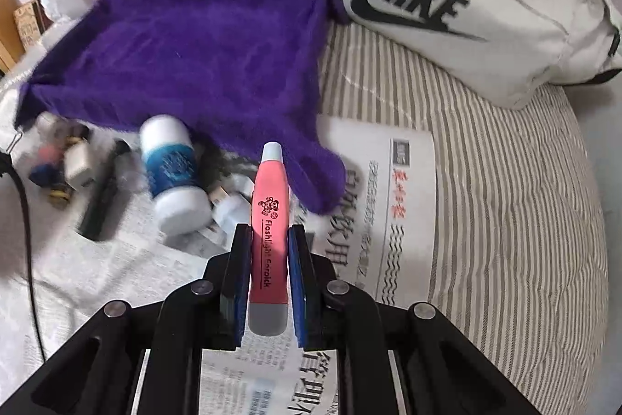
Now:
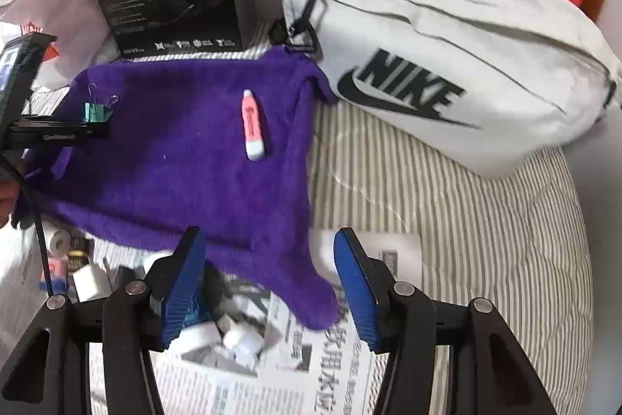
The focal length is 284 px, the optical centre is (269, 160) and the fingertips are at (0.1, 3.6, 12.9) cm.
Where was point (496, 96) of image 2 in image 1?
[499, 10]
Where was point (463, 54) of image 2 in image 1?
out of view
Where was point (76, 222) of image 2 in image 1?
[78, 111]
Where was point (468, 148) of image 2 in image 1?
[476, 64]
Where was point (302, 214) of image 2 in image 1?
[311, 94]
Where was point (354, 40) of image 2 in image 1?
out of view
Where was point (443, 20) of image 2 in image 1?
out of view
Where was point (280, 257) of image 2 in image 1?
[286, 113]
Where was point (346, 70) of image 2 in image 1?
out of view
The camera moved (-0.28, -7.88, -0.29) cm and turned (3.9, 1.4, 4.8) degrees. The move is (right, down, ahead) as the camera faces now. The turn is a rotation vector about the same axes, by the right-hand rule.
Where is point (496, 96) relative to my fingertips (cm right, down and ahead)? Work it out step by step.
Match in image 1: (499, 10)
Lens distortion: too large to triangulate
Depth by eye ≈ 16.5 cm
Right of the camera ≈ 17.7 cm
Down from the camera ≈ -5.0 cm
From the fingertips = (right, down, depth) − fingertips = (17.7, -5.0, 16.5) − (0.1, 3.6, 12.9) = (17.6, -8.6, 3.6) cm
Would closing now pinch that exact spot? no
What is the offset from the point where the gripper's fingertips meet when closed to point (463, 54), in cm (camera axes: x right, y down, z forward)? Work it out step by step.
Match in image 1: out of view, so can't triangulate
Depth by eye ≈ 17.3 cm
Right of the camera ≈ 15.2 cm
Down from the camera ≈ -8.3 cm
From the fingertips = (right, down, depth) − fingertips = (15.2, -8.3, 17.3) − (0.1, 3.6, 12.9) = (15.1, -11.9, 4.4) cm
Would closing now pinch that exact spot? no
